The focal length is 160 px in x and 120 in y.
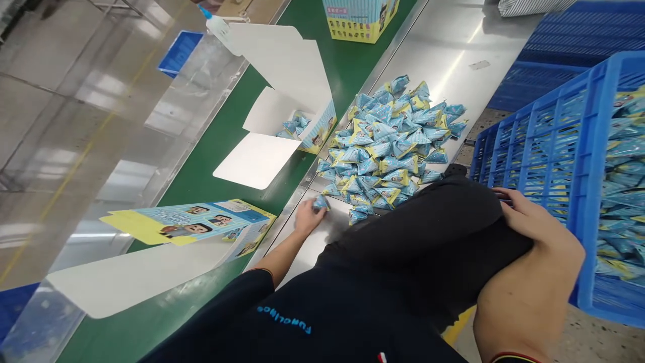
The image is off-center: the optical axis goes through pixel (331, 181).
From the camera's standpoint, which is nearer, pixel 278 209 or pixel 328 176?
pixel 328 176

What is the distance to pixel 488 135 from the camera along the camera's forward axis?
65.1 centimetres

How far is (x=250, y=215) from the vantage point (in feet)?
1.747

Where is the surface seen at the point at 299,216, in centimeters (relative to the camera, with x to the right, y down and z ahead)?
(-9.7, 13.9, 47.8)

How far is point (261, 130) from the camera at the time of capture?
526 mm

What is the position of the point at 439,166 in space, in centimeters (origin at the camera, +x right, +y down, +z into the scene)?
(35.6, -6.8, 52.2)

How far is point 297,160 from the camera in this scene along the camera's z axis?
633 millimetres

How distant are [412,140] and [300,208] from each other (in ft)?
1.397

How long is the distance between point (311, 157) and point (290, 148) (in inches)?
6.37

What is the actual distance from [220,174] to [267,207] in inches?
10.99

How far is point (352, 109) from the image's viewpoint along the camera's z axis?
0.563 metres

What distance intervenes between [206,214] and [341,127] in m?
0.589

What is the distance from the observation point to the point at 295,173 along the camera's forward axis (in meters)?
0.646

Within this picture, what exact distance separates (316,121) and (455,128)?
0.440m

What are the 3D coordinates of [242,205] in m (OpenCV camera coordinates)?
(-0.343, 0.115, 0.605)

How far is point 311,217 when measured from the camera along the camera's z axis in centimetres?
48.1

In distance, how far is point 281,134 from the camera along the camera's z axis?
2.017 feet

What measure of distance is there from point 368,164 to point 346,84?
0.766 meters

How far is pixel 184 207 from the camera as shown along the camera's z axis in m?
0.444
